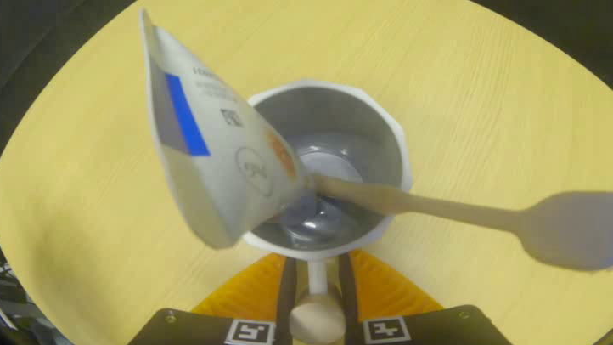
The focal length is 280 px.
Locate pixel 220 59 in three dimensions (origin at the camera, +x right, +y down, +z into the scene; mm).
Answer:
(-81, -118, 234)

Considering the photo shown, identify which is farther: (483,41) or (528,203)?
(483,41)

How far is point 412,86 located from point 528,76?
149mm

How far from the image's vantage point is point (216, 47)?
241 millimetres

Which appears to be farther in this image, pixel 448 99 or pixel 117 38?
pixel 117 38

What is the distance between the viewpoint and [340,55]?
0.744 ft

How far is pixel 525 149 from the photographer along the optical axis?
184 millimetres

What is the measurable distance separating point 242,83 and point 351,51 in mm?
102

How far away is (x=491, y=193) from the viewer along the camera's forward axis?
17.8 centimetres

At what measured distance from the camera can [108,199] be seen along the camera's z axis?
7.60 inches

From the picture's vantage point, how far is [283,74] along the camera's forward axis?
0.730ft

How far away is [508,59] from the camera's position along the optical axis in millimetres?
218

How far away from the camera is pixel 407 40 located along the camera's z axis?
0.751 ft

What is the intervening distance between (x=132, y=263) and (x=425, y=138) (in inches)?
9.88

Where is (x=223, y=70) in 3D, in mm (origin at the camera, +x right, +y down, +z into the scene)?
(-74, -103, 229)

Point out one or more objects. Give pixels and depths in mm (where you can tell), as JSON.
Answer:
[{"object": "desk", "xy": [492, 77], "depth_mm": 209}, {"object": "toothbrush", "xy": [492, 217]}]
